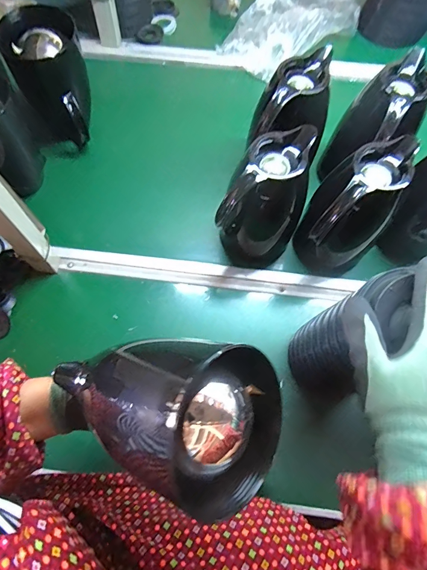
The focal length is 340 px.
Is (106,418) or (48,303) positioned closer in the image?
(106,418)

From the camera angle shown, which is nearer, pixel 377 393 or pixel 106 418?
pixel 377 393

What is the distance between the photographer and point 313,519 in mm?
471

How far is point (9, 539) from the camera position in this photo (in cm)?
20.4

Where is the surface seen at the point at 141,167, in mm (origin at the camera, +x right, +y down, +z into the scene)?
(-180, -286, 848)

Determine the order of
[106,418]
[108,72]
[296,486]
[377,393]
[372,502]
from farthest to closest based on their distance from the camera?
[108,72], [296,486], [106,418], [377,393], [372,502]

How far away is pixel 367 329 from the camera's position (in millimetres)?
297

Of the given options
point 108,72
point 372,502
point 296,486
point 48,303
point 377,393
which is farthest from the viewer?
point 108,72

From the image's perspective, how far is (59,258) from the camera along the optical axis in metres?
0.60

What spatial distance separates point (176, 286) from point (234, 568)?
0.40 m

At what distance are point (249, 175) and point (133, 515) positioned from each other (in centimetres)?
44.8

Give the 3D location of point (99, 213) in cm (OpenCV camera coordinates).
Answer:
(-27.1, -16.6, 79.8)

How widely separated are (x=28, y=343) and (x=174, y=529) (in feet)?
1.23

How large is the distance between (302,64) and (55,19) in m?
0.43

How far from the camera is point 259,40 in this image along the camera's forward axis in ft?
2.56

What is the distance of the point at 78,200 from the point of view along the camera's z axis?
0.76 metres

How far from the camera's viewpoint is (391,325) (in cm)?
32.3

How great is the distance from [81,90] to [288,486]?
78.0 cm

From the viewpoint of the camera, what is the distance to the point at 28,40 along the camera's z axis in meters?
0.58

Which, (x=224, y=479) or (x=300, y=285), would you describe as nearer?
(x=224, y=479)

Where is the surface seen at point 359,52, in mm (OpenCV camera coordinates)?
(363, -579, 929)

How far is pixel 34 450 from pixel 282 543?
0.965 ft

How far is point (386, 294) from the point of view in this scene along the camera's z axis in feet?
1.05
